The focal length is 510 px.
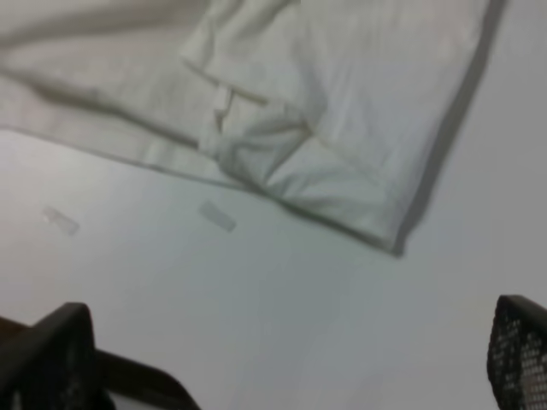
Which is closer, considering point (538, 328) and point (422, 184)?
point (538, 328)

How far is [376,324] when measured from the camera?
0.364 metres

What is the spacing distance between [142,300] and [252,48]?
0.664 ft

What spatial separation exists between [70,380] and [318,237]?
0.281 metres

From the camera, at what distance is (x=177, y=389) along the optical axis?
36.1 cm

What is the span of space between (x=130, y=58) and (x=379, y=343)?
0.279 meters

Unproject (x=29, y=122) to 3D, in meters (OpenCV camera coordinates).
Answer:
(-0.189, -0.067, 0.405)

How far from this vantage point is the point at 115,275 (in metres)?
0.378

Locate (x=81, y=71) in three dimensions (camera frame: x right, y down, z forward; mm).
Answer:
(-147, -106, 401)

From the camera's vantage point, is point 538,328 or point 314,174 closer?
point 538,328

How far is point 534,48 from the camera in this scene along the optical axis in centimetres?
40.5

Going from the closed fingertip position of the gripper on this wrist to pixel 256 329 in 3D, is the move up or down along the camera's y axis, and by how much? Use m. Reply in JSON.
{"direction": "down", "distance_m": 0.055}

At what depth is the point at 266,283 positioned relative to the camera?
1.220ft

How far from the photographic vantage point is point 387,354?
36.0 cm

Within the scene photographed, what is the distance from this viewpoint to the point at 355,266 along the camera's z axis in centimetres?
37.2

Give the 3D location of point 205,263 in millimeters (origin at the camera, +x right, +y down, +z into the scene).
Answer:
(-49, 40, 377)

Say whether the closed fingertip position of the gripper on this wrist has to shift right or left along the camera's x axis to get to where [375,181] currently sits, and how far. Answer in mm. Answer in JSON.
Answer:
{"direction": "right", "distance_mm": 66}

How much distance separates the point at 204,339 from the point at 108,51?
9.02 inches

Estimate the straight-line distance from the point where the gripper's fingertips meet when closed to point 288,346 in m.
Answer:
0.252

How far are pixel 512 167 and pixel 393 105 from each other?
10.1 centimetres

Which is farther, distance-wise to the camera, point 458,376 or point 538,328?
point 458,376

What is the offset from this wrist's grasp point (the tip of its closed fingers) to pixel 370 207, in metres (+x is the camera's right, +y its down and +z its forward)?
(0.062, -0.031, 0.230)

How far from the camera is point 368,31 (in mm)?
406

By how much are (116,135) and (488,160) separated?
281 mm

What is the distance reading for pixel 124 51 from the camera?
39.5 cm
